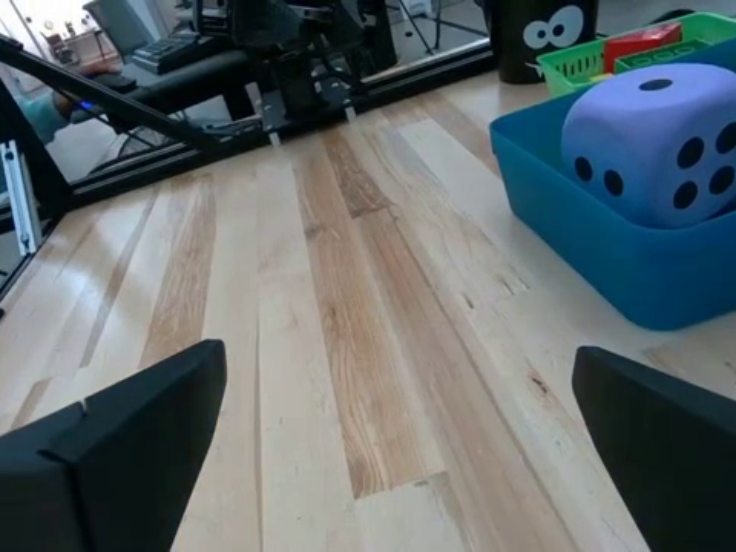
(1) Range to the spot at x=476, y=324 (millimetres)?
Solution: Depth: 295 mm.
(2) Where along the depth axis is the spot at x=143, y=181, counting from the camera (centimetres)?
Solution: The camera is 67.4 cm from the spot at x=143, y=181.
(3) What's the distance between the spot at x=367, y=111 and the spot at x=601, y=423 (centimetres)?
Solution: It comes to 64.1 cm.
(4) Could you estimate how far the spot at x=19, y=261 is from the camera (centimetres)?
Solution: Maybe 56.7 cm.
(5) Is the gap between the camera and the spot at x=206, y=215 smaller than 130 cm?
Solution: yes
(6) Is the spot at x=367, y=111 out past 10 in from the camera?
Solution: yes
